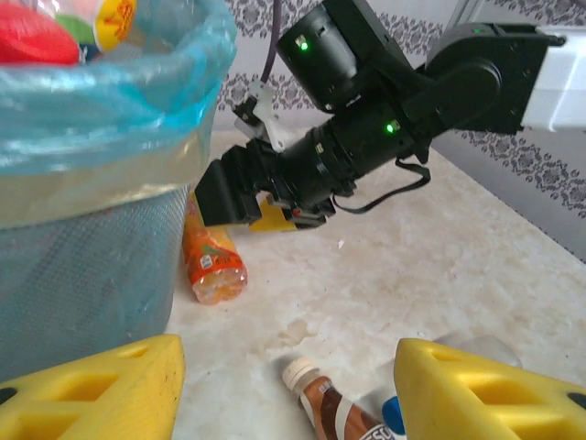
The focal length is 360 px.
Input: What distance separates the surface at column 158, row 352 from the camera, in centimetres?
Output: approximately 7.9 cm
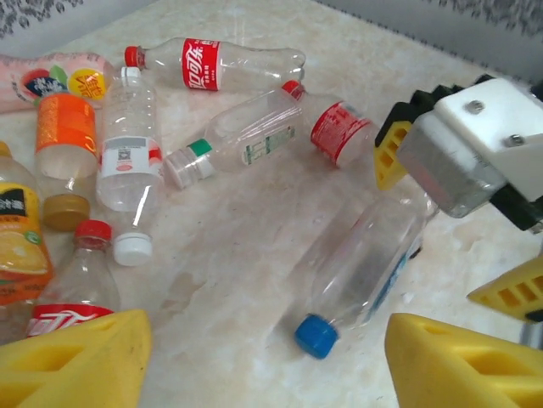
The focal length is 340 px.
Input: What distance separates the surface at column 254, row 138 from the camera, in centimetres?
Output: approximately 36.7 cm
